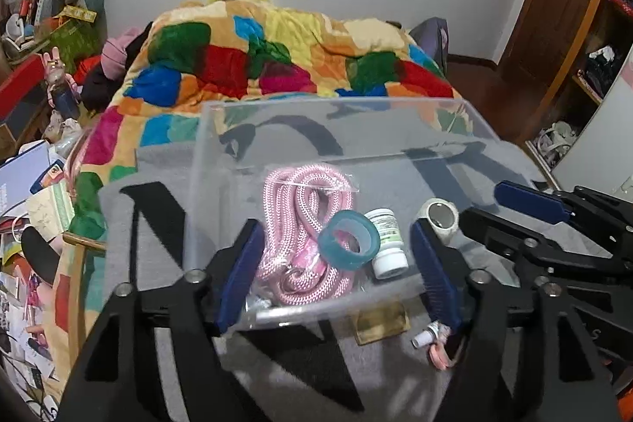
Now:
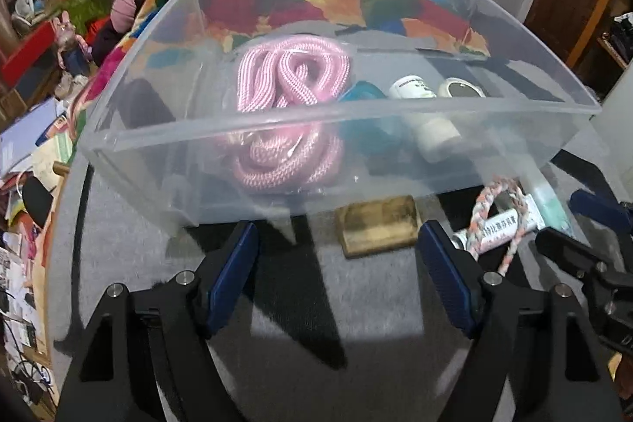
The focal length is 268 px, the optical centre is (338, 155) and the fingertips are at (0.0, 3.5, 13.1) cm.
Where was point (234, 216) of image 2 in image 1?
[278, 323]
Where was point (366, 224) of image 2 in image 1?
[371, 324]
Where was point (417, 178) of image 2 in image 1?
[407, 284]
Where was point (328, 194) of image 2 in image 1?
[345, 307]
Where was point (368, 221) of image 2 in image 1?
[372, 322]
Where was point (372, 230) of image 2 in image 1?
[376, 327]
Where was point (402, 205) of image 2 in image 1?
[395, 310]
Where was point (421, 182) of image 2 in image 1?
[409, 286]
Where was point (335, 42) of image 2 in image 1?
[340, 169]
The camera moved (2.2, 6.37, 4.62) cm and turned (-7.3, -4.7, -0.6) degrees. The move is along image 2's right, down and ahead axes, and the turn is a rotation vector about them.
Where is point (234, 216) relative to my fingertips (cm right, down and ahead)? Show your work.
In image 1: (278, 323)
Lens distortion: too large to triangulate
Depth ≈ 11.7 cm
Right of the camera ≈ -4.9 cm
Down from the camera ≈ 2.9 cm
Offset = (right, down, depth) − fingertips = (-4.9, 2.9, 11.7) − (0.0, 3.5, 13.1) = (-4.9, -0.6, -1.4) cm
Between the fingers? maybe
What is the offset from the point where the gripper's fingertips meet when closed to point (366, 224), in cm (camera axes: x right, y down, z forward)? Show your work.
In image 1: (371, 324)
Lens distortion: too large to triangulate
Depth ≈ 12.1 cm
Right of the camera = (x − centre x) × depth / focal length = (366 − 338) × 12.1 / 268 = 1.3 cm
Down from the camera = (y − centre y) × depth / focal length = (224 − 155) × 12.1 / 268 = 3.1 cm
Offset = (right, down, depth) − fingertips = (1.3, 3.1, 12.1) − (0.0, 3.5, 13.1) = (1.3, -0.4, -1.0) cm
Between the fingers? yes
